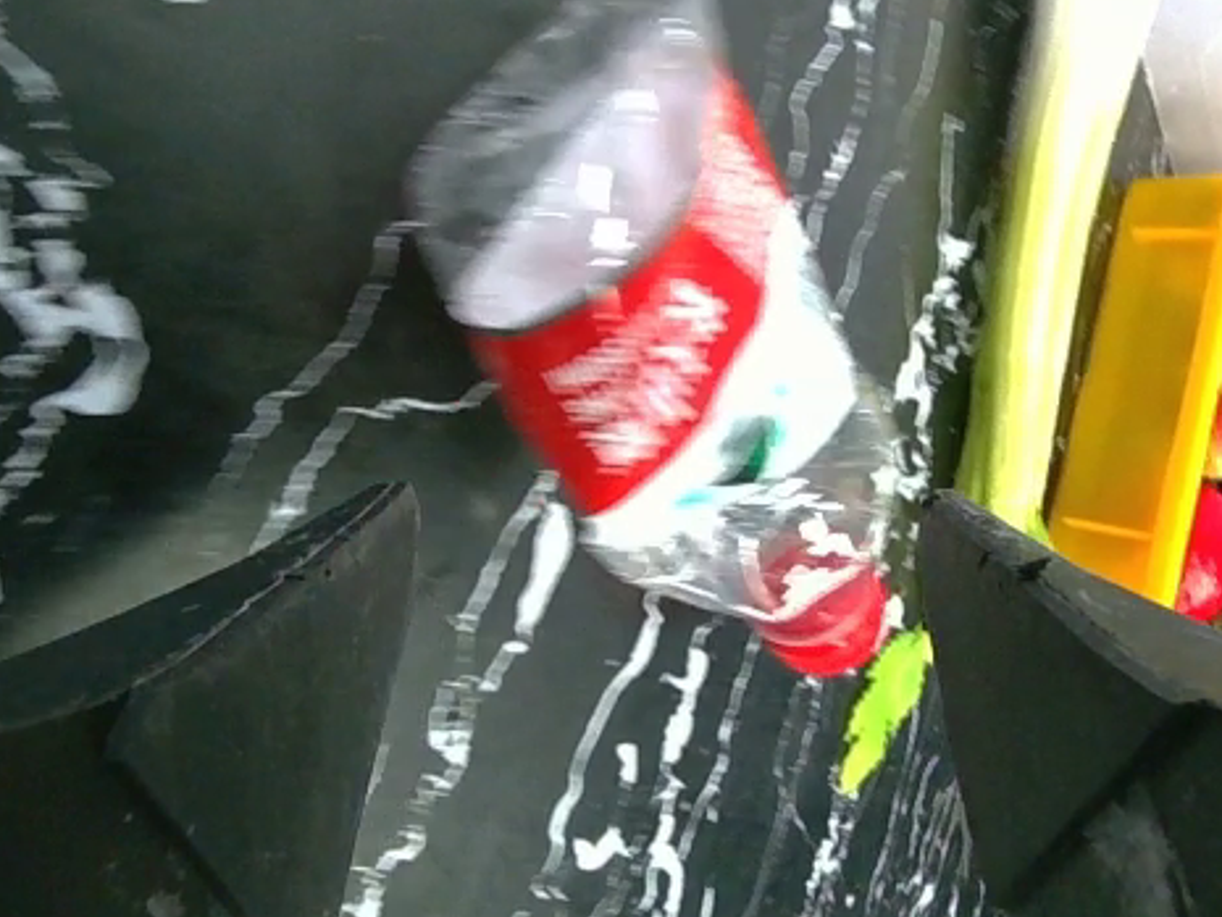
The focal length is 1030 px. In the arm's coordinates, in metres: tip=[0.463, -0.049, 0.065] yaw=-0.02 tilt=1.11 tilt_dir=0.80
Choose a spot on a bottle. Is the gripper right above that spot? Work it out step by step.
Bottle: pixel (621, 256)
Where the gripper would land: (417, 462)
Error right in the image ≈ -0.001 m
Error up in the image ≈ 0.037 m
Image right, in the arm's axes = (cos(yaw), sin(yaw)) = (cos(-0.02), sin(-0.02)) = (1.000, -0.020)
Image up, in the arm's axes = (-sin(yaw), cos(yaw)) = (0.020, 1.000)
Move = error right × image right + error up × image up = -0.001 × (1.000, -0.020) + 0.037 × (0.020, 1.000) = (0.000, 0.037) m
New position = tip + move = (0.463, -0.049) + (0.000, 0.037) = (0.463, -0.012) m
Distance to move = √(0.000² + 0.037²) = 0.037 m
Lined up (within 0.02 m)? 0.037 ≥ 0.02, so no
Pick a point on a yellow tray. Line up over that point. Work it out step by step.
Yellow tray: pixel (1128, 484)
Where the gripper would land: (417, 462)
Error right in the image ≈ 0.373 m
Error up in the image ≈ -0.072 m
Image right, in the arm's axes = (cos(yaw), sin(yaw)) = (cos(-0.02), sin(-0.02)) = (1.000, -0.020)
Image up, in the arm's axes = (-sin(yaw), cos(yaw)) = (0.020, 1.000)
Move = error right × image right + error up × image up = 0.373 × (1.000, -0.020) + (-0.072) × (0.020, 1.000) = (0.372, -0.079) m
New position = tip + move = (0.463, -0.049) + (0.372, -0.079) = (0.835, -0.128) m
Distance to move = √(0.372² + (-0.079)²) = 0.380 m
Lined up before moving (within 0.02 m)? 0.380 ≥ 0.02, so no
